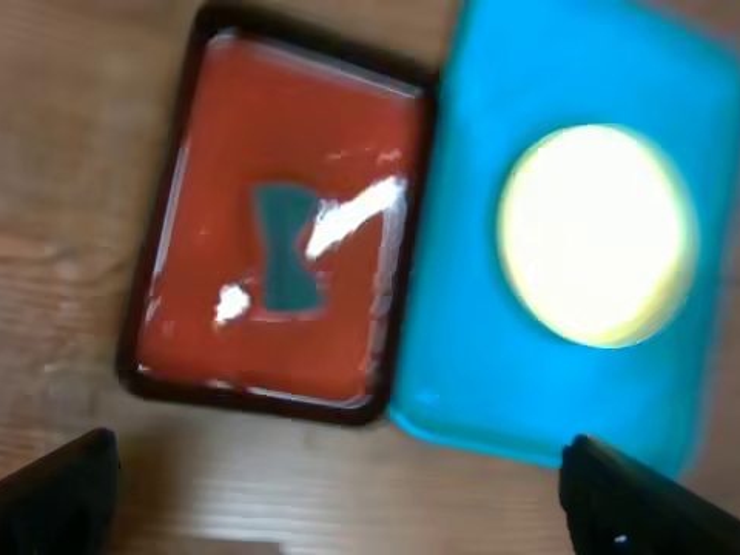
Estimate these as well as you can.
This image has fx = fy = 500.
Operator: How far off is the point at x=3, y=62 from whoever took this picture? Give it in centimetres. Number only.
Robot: 31.3
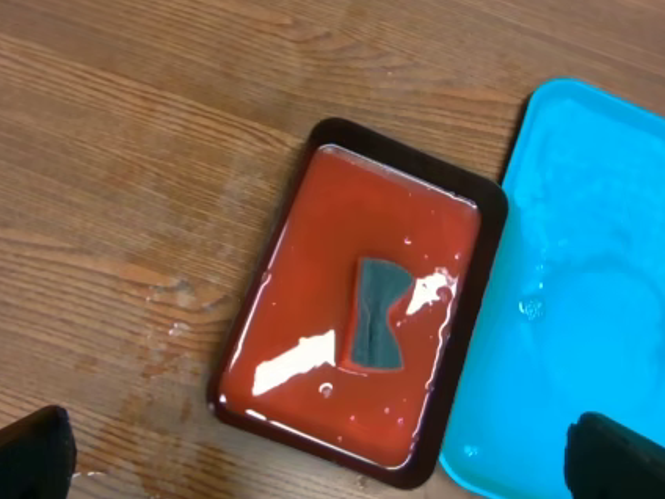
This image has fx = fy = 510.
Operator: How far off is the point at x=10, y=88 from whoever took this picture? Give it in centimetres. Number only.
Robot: 44.0
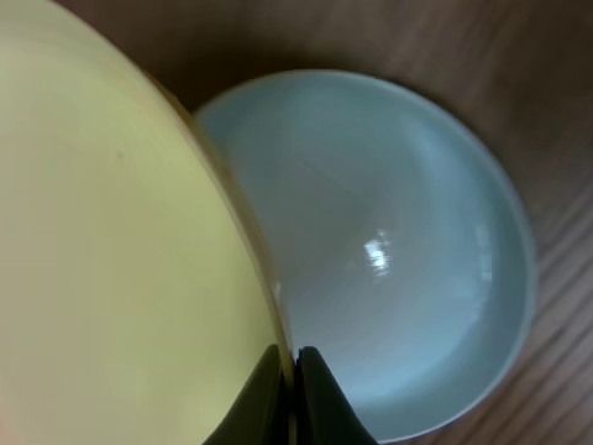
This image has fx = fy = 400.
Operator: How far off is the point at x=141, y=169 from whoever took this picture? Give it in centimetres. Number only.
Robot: 9.3
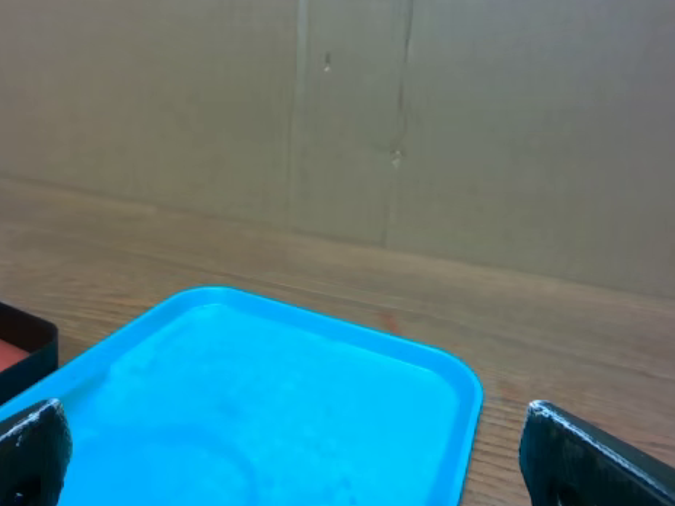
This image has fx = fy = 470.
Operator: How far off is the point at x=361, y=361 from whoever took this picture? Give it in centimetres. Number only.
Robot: 40.6
